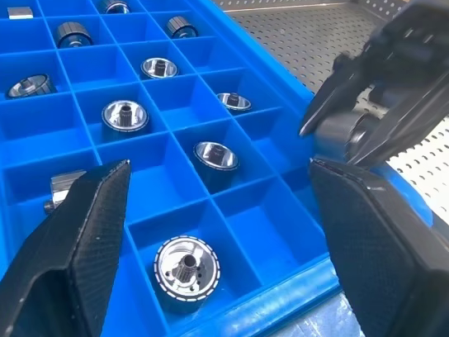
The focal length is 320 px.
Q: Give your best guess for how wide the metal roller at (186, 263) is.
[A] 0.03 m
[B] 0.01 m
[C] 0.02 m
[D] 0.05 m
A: A
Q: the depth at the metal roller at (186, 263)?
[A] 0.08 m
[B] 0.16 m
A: B
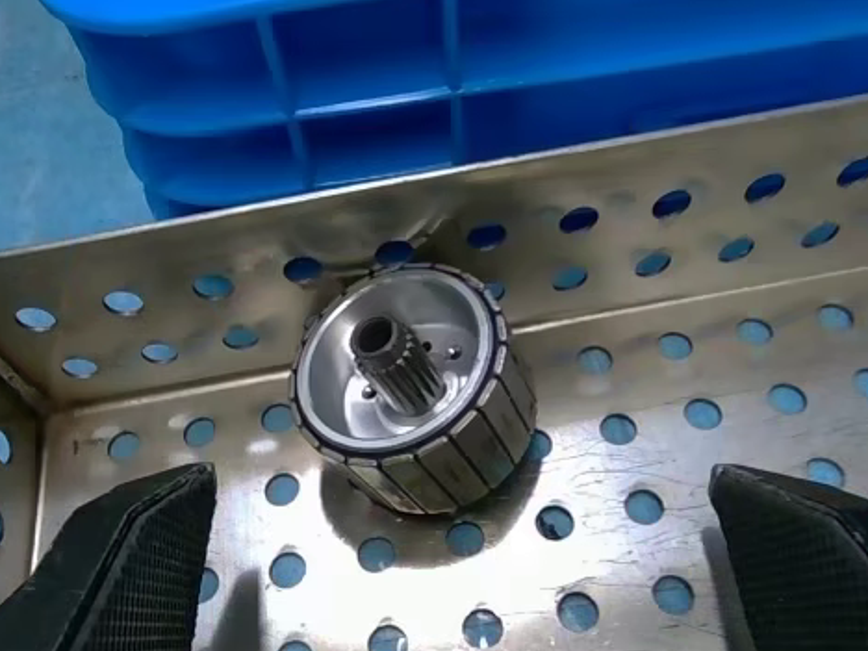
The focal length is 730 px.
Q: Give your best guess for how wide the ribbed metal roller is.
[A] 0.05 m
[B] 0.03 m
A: B
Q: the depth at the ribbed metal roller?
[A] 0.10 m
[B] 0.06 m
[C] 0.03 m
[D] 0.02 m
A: A
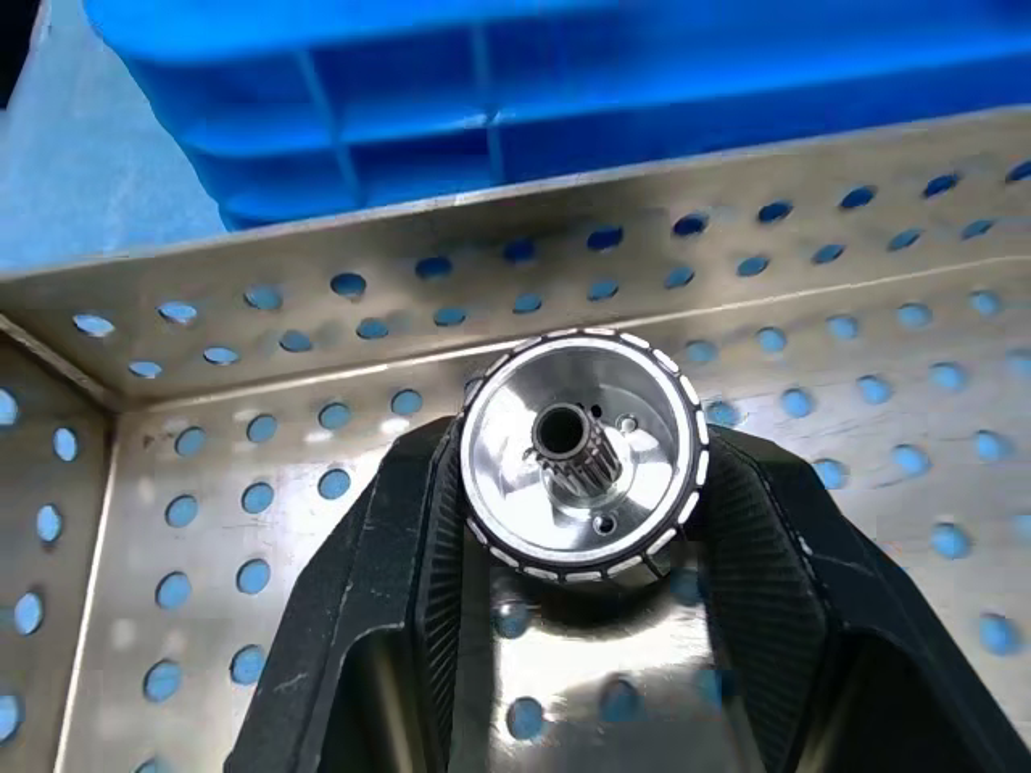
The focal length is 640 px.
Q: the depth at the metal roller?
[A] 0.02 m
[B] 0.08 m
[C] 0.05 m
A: B
